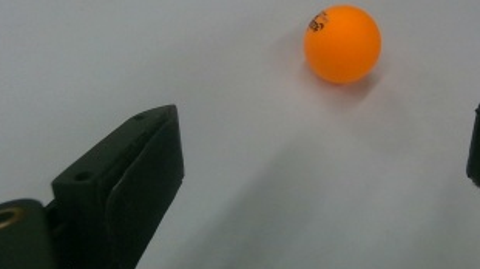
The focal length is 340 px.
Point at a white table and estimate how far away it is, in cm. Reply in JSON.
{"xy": [158, 30], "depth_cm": 19.6}
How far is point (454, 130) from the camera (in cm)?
17.8
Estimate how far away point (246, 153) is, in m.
0.157
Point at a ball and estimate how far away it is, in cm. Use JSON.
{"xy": [341, 44], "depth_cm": 16.0}
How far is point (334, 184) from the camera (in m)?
0.153
